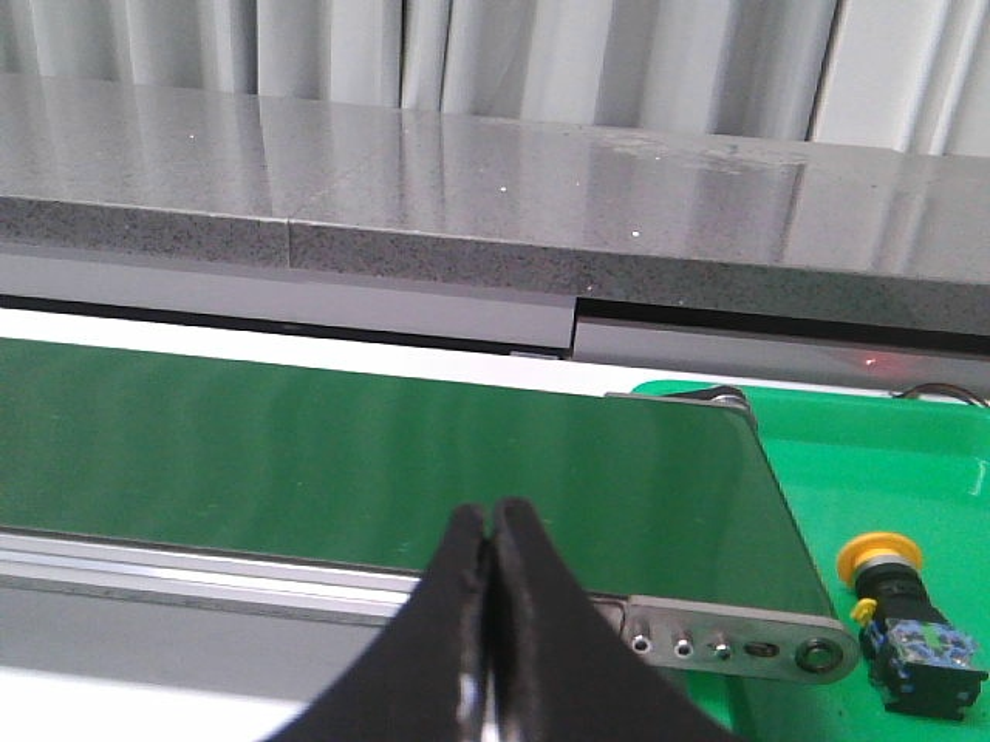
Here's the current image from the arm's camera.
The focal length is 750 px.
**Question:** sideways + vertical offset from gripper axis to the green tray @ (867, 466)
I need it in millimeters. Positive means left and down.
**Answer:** [-225, +154]

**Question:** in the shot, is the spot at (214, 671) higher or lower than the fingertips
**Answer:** lower

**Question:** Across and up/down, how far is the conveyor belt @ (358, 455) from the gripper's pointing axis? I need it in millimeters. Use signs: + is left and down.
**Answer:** [+61, +87]

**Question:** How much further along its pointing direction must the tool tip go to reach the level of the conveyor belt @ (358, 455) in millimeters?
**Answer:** 198

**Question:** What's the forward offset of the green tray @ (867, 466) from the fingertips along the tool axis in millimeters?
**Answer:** 307

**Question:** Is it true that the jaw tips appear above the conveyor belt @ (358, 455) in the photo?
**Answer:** no

